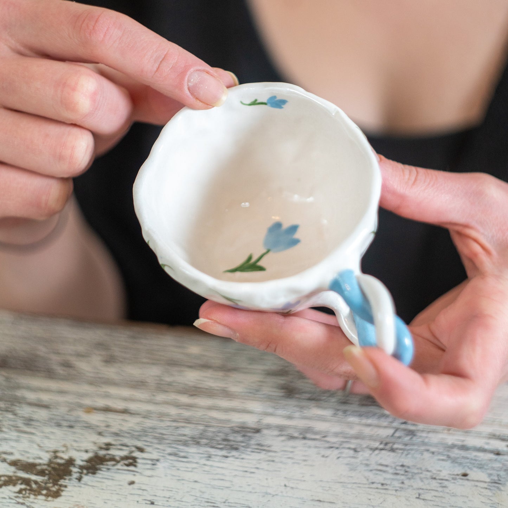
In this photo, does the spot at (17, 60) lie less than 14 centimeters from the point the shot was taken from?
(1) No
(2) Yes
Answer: (1) No
